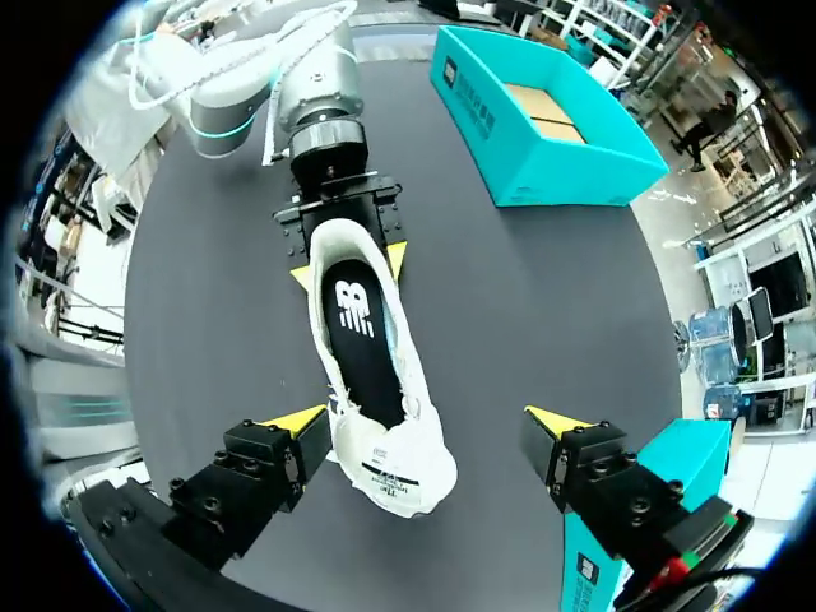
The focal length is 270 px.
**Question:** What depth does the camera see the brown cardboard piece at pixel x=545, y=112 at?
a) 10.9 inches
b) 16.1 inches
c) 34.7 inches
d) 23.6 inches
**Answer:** b

